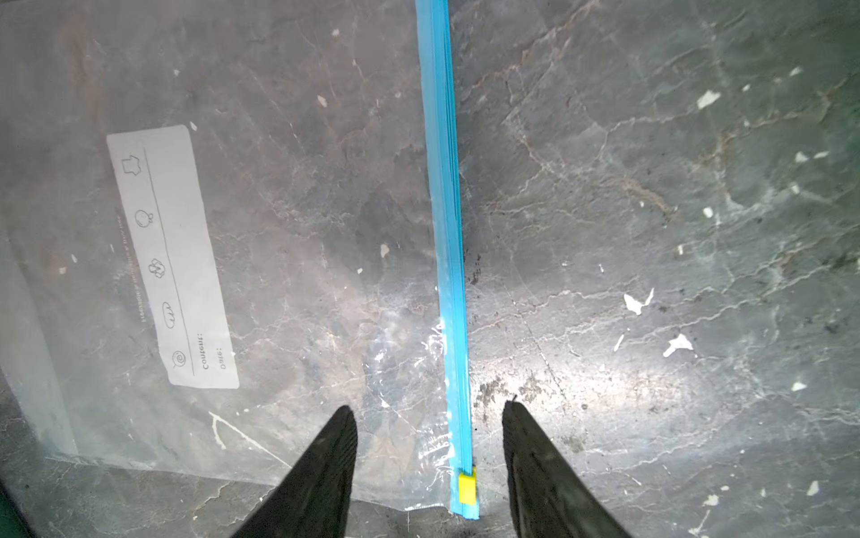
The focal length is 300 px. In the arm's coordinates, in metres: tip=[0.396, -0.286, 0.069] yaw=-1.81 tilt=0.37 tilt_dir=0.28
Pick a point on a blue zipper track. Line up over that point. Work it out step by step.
Blue zipper track: pixel (458, 393)
Going straight down, the gripper lands at: (448, 353)
Error right in the picture ≈ 0.005 m
Error up in the picture ≈ -0.018 m
Picture right, in the arm's axes = (cos(yaw), sin(yaw)) = (cos(-1.81), sin(-1.81)) = (-0.237, -0.972)
Picture up, in the arm's axes = (-sin(yaw), cos(yaw)) = (0.972, -0.237)
Move = error right × picture right + error up × picture up = 0.005 × (-0.237, -0.972) + (-0.018) × (0.972, -0.237) = (-0.019, -0.001) m
Goal = tip + move = (0.396, -0.286) + (-0.019, -0.001) = (0.377, -0.287) m
Distance to move = √((-0.019)² + (-0.001)²) = 0.019 m
Lined up already (within 0.02 m)? 0.019 < 0.02, so yes
